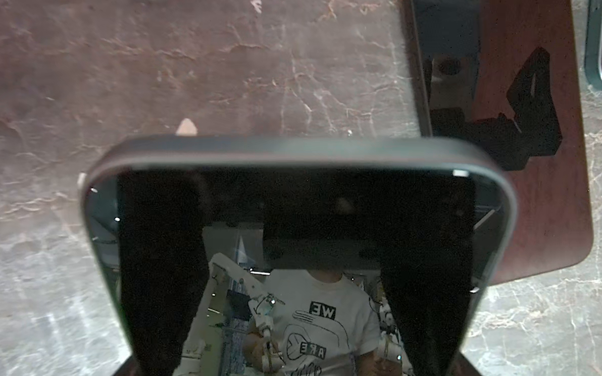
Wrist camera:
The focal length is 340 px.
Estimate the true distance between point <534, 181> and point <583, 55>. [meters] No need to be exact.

Straight line: 0.06 m.

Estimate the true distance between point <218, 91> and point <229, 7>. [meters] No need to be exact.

Straight line: 0.03 m.

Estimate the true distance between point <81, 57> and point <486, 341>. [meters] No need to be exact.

Straight line: 0.22 m.

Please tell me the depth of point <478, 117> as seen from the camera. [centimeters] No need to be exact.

Somewhere near 16 cm.

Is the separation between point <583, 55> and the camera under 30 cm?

Yes.

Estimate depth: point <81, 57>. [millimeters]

About 139 mm.

